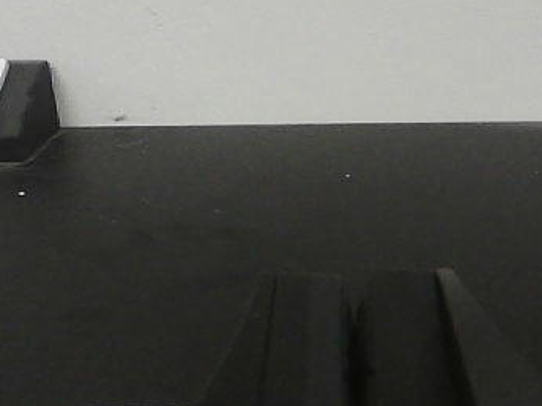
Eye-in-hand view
real distance pixel (x=410, y=257) to pixel (x=486, y=403) = 45.2 cm.
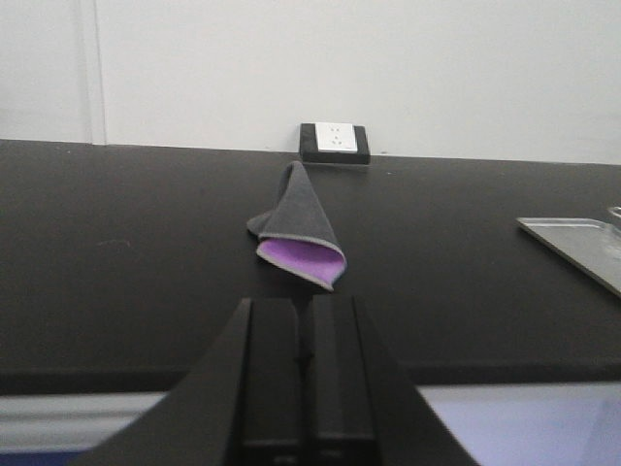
real distance the gray cloth at (x=296, y=218) to pixel (x=501, y=80) = 77.6 cm.
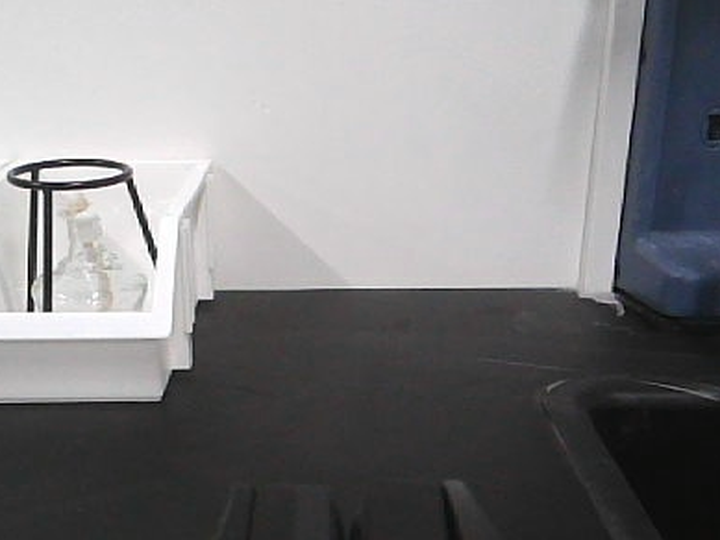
real distance pixel (x=2, y=474) to pixel (x=630, y=250) = 50.2 cm.
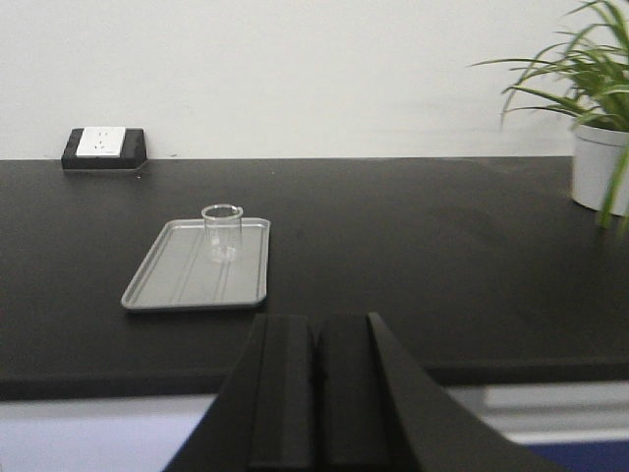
real distance the tray at (x=172, y=285) to the potted plant at (x=595, y=118) = 65.6 cm.
